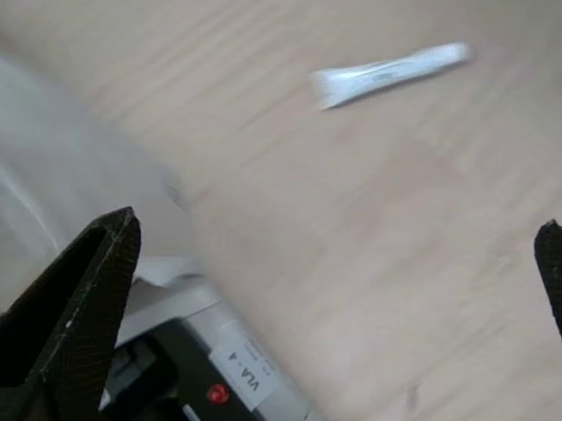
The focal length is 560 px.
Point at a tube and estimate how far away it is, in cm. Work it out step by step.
Location: (389, 73)
Edges: (318, 91), (468, 59)
Size in the image = sqrt((468 - 318)**2 + (91 - 59)**2) = 153 px
Actual size ~ 7.8 cm
Distance = focal length * actual size / size in the image = 560 * 7.8 / 153 = 28.5 cm
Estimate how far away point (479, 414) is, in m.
0.24
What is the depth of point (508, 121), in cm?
26.6
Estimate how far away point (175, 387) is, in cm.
88.1
